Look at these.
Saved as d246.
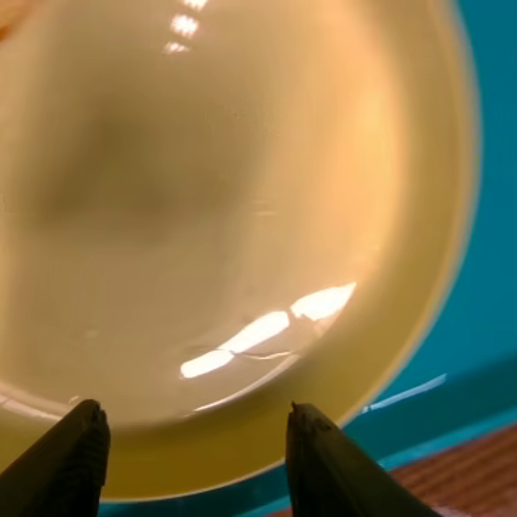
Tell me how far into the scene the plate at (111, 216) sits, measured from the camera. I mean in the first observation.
roughly 13.5 centimeters
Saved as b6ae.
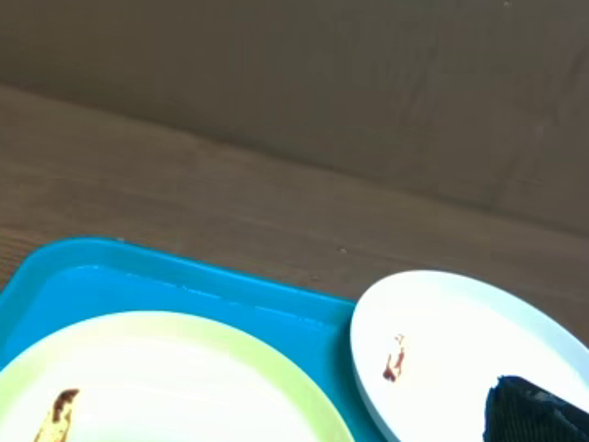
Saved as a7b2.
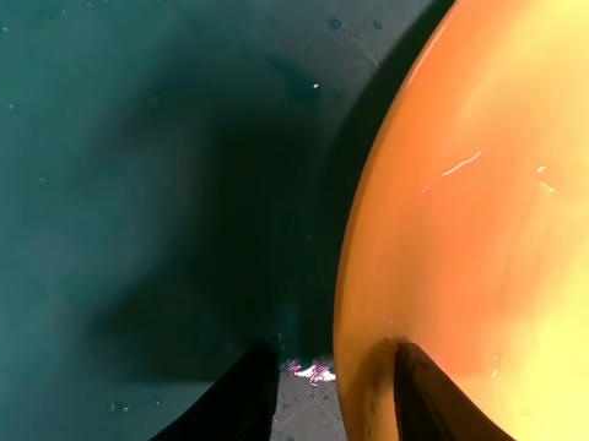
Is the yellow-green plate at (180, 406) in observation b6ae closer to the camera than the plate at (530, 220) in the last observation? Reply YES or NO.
NO
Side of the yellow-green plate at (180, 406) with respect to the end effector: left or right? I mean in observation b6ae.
left
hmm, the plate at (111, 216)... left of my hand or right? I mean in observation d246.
left
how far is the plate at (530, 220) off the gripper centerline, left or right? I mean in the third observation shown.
right by 4.5 centimeters
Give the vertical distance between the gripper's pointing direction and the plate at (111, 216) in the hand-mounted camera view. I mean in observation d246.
up by 2.4 centimeters
